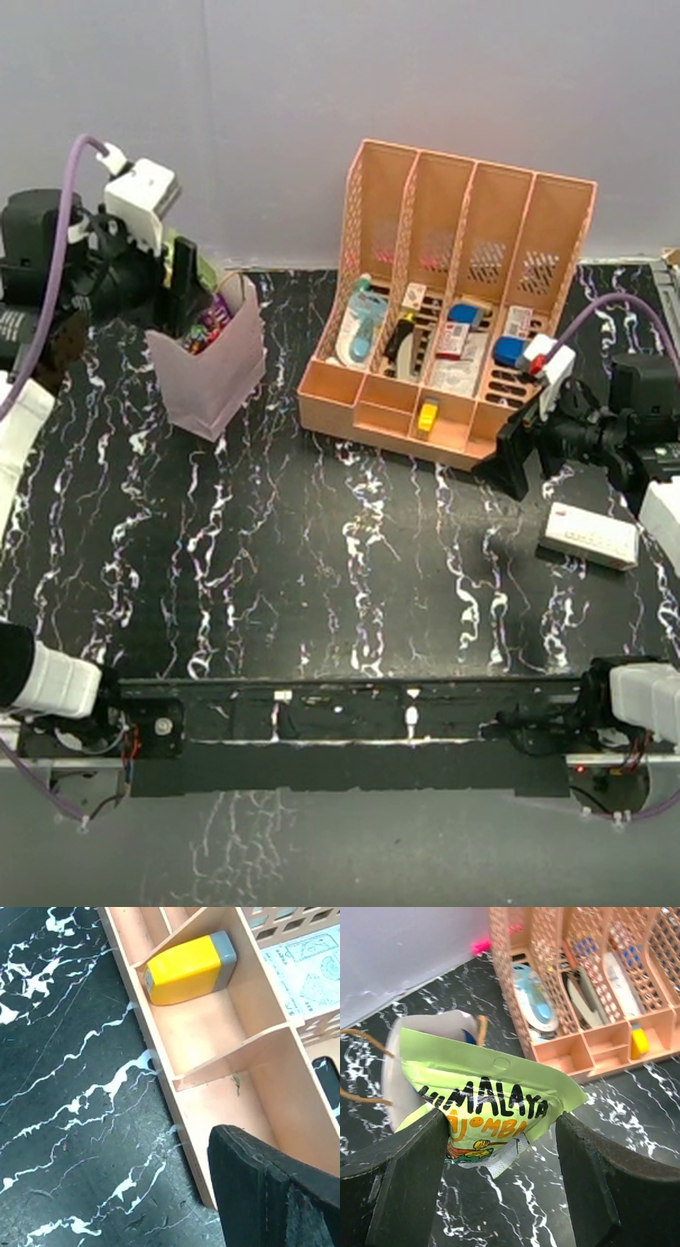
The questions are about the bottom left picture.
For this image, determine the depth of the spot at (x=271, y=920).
The spot at (x=271, y=920) sits about 300 mm away.
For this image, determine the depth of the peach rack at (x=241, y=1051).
The peach rack at (x=241, y=1051) sits about 255 mm away.
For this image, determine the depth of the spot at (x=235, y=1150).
The spot at (x=235, y=1150) sits about 126 mm away.
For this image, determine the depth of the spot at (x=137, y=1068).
The spot at (x=137, y=1068) sits about 315 mm away.
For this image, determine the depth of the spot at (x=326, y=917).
The spot at (x=326, y=917) sits about 326 mm away.
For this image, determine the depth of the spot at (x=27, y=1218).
The spot at (x=27, y=1218) sits about 284 mm away.
